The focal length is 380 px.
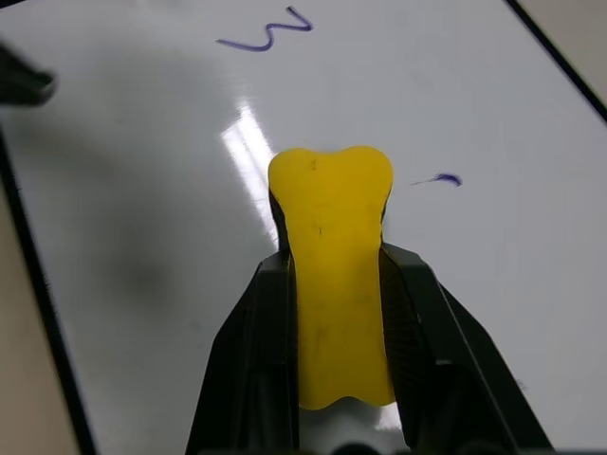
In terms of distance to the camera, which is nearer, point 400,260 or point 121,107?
point 400,260

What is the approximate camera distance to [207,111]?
139mm

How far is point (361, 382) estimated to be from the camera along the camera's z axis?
8.8cm

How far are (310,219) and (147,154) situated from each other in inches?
2.68

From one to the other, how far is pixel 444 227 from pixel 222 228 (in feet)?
0.252

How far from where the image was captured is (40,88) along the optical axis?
11.1cm

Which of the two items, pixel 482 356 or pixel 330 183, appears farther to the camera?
pixel 330 183

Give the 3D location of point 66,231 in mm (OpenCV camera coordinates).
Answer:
(-75, 2, 120)

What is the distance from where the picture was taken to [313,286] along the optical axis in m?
0.094

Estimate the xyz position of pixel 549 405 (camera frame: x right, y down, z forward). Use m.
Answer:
(0.079, 0.056, 0.116)

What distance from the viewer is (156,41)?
14.5 centimetres

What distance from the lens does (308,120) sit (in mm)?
141

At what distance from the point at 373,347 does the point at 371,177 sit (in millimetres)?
47

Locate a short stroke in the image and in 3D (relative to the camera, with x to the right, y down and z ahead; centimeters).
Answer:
[437,178], at (5.1, -1.8, 13.6)

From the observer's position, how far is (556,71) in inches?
6.24

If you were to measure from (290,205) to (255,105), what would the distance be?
57mm

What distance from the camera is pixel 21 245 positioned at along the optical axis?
4.67 inches

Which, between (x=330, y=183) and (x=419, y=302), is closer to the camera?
(x=419, y=302)

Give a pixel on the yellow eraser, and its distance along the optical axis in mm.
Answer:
(330,278), 95 mm
